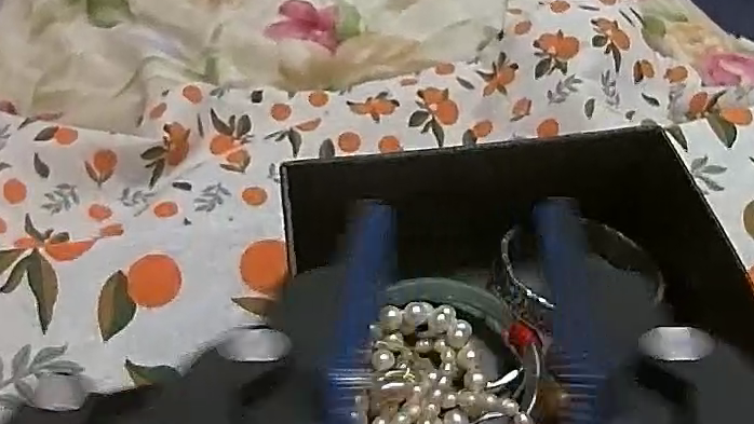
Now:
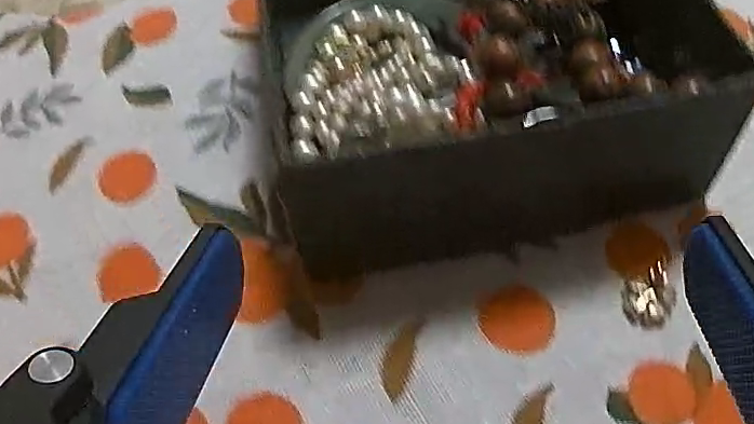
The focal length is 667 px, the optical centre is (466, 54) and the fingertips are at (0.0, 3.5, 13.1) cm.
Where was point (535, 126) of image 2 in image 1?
out of view
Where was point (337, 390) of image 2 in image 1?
out of view
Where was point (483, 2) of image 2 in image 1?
[536, 315]
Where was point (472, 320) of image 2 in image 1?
out of view
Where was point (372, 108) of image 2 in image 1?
out of view
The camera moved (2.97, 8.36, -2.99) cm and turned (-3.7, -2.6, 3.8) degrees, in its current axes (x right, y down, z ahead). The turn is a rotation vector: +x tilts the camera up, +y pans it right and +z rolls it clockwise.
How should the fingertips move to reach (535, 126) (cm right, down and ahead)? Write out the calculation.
Match in image 1: out of view, so can't triangulate
Estimated depth ≈ 14.9 cm
Right of the camera = (x − centre x) × depth ÷ focal length = (535 − 466) × 14.9 ÷ 667 = 1.5 cm
Down from the camera = (y − centre y) × depth ÷ focal length = (126 − 54) × 14.9 ÷ 667 = 1.6 cm
From the fingertips = (right, down, depth) − fingertips = (1.5, 1.6, 14.9) − (0.0, 3.5, 13.1) = (1.5, -1.9, 1.8) cm
Between the fingers? no
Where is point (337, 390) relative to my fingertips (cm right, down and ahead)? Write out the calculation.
Match in image 1: out of view, so can't triangulate
Estimated depth ≈ 15.3 cm
Right of the camera ≈ -3.3 cm
Down from the camera ≈ 8.6 cm
From the fingertips = (right, down, depth) − fingertips = (-3.3, 8.6, 15.3) − (0.0, 3.5, 13.1) = (-3.3, 5.1, 2.2) cm
Between the fingers? no
